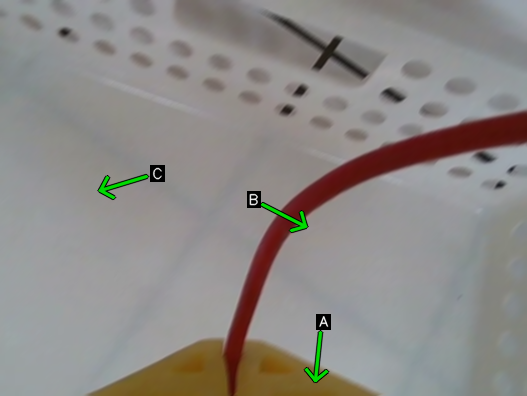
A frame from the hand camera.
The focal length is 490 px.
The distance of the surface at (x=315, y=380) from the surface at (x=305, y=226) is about 5.0 inches.
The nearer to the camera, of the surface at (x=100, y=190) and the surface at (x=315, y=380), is the surface at (x=315, y=380).
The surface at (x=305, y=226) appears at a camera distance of 8.0 inches.
